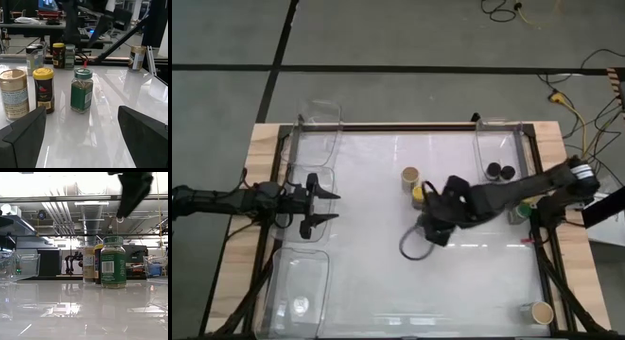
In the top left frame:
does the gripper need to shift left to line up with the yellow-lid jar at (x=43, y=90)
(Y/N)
Y

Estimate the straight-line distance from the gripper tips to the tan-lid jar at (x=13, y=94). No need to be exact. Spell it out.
Twenty-four centimetres

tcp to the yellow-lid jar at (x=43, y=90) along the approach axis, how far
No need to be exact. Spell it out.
Twenty-three centimetres

